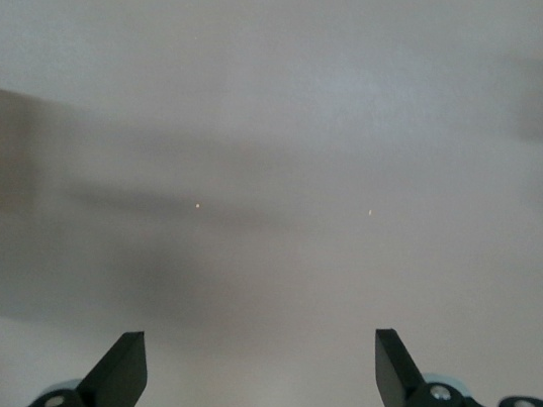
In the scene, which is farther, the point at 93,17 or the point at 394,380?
the point at 93,17

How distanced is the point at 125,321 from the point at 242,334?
18.3 cm

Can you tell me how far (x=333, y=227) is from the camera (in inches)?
22.01

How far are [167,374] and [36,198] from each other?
33.7cm

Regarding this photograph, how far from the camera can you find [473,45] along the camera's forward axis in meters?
0.49

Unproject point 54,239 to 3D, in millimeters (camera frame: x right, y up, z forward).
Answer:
(-327, -55, 600)

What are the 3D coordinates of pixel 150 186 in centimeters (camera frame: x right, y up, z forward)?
(-17.4, 2.5, 56.9)

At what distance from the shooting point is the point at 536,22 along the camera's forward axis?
0.48 meters

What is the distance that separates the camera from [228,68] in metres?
0.53

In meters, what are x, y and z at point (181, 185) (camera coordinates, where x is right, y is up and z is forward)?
(-0.128, 0.026, 0.565)

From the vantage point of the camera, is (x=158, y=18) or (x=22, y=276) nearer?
(x=158, y=18)

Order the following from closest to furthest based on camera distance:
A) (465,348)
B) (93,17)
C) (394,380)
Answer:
1. (394,380)
2. (93,17)
3. (465,348)

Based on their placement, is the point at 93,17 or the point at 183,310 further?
the point at 183,310

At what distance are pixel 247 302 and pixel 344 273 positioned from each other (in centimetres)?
15.2

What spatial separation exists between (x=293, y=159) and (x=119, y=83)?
261mm

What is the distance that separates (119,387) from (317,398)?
564 millimetres

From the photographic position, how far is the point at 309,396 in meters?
0.62

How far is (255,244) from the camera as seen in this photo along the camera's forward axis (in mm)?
575

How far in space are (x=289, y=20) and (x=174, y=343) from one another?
505 mm

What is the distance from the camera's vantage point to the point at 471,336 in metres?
0.58

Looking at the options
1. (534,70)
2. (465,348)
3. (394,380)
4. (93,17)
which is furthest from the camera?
(465,348)

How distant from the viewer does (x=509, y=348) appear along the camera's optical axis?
1.887ft

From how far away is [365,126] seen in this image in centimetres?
52.5
